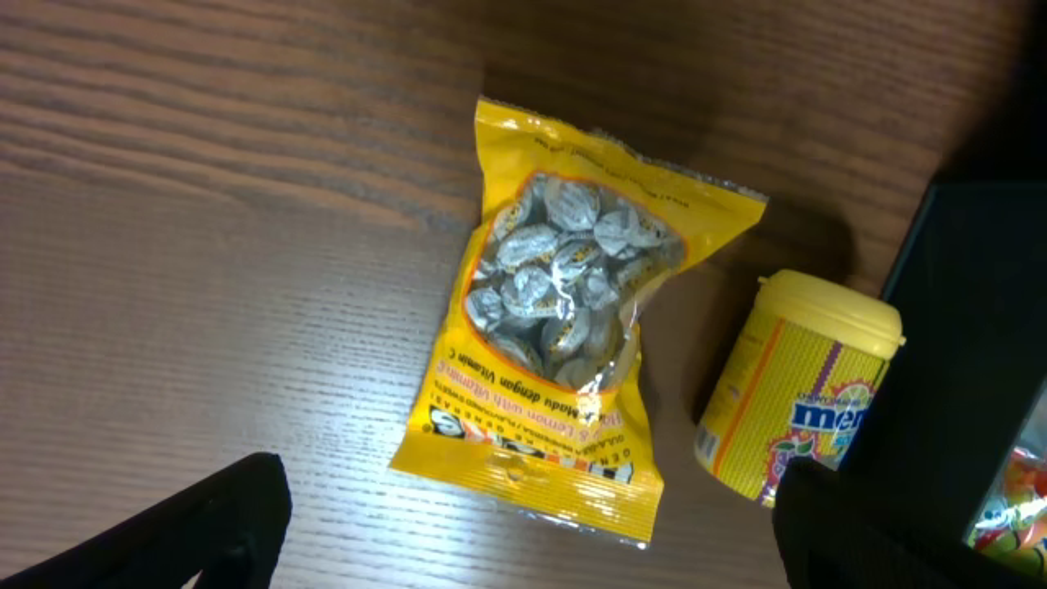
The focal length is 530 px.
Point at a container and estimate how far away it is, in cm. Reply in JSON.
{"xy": [820, 341], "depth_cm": 20.3}
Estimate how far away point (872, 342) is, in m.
0.20
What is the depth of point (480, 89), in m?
0.22
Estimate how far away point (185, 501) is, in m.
0.07
